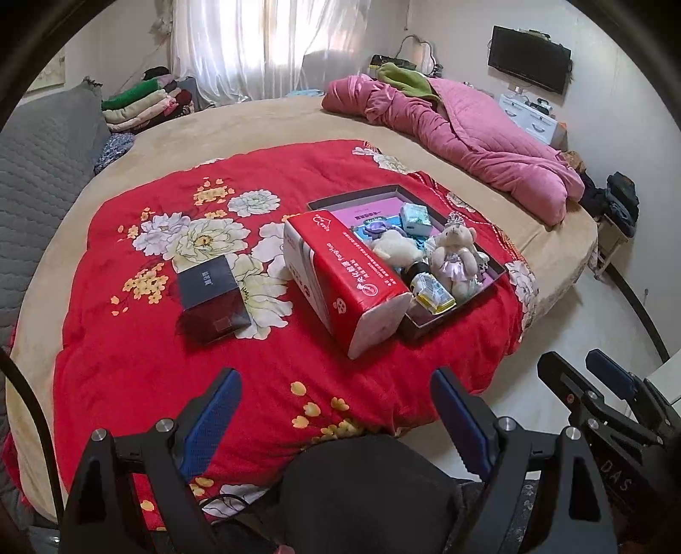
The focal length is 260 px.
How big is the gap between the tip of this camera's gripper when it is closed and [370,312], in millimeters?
124

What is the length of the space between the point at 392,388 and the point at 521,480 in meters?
0.25

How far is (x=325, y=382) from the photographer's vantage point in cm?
28.2

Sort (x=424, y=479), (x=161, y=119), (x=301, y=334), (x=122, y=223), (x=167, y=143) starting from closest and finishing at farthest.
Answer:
(x=424, y=479), (x=301, y=334), (x=122, y=223), (x=167, y=143), (x=161, y=119)

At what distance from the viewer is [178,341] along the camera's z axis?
30.3 centimetres

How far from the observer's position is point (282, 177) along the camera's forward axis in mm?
583

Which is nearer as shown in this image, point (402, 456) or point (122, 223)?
point (402, 456)

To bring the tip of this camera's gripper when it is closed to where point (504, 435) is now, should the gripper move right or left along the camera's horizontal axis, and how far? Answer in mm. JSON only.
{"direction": "right", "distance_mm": 56}

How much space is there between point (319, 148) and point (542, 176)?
0.68 meters

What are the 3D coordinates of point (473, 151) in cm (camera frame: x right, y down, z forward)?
(44.4, -47.9, 67.5)

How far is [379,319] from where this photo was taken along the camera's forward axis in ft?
0.88

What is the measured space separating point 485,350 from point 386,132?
3.172ft

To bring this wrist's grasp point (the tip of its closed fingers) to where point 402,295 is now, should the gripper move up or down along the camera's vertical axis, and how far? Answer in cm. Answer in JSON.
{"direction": "up", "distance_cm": 3.8}

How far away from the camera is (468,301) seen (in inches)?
13.69

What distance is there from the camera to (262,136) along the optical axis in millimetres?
809

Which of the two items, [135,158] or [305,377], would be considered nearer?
[305,377]

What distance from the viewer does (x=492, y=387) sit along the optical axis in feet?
2.52

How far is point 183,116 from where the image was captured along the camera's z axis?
1.30 metres

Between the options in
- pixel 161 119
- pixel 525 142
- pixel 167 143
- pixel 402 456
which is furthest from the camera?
pixel 161 119

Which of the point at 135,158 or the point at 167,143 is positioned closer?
the point at 135,158

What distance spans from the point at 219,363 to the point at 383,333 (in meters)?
0.20

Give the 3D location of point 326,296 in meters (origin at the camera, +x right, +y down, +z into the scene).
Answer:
(-0.013, -0.001, 0.290)

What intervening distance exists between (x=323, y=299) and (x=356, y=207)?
27.9 centimetres

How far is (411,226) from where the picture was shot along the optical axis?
1.465 ft

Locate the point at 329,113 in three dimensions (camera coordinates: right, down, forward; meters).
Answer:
(-0.042, -0.923, 1.079)

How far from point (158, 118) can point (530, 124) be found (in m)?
2.73

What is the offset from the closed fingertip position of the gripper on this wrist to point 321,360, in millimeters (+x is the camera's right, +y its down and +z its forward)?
(-19, 39, 170)
